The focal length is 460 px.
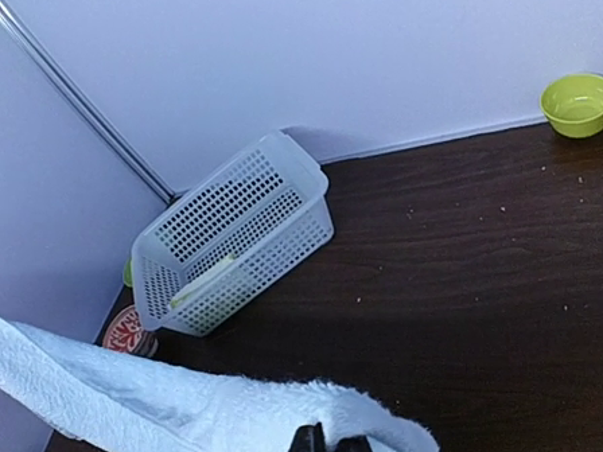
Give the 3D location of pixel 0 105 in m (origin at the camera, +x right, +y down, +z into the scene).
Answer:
(-0.630, -0.239, 0.786)

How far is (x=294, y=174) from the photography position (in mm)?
787

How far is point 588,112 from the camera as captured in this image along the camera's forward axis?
548 mm

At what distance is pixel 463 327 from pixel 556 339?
10.9cm

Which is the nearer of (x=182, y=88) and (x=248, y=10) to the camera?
(x=248, y=10)

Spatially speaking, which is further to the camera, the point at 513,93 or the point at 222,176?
the point at 222,176

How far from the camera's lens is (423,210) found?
63.4cm

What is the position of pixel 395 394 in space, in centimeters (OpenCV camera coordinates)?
(10.2, 18.9, 47.9)

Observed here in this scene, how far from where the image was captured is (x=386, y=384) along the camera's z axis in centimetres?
49.3

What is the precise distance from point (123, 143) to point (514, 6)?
0.883 m

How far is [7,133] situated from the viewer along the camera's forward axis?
0.799 m

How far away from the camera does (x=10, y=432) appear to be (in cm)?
72.5

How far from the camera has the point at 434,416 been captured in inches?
17.26

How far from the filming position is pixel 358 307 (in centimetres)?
58.7

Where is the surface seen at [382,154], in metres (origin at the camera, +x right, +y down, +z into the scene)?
(0.139, -0.123, 0.767)

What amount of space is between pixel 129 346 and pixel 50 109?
547 mm

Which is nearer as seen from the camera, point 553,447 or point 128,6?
point 553,447

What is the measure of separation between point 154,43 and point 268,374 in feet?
1.976

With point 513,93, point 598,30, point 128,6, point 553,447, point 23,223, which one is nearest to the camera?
point 553,447

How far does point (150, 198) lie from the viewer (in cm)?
110.8

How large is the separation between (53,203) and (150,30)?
425mm

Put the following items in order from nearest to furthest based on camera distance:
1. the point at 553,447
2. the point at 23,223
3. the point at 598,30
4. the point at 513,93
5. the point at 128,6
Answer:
the point at 553,447 < the point at 598,30 < the point at 513,93 < the point at 128,6 < the point at 23,223

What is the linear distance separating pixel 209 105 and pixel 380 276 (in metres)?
0.481
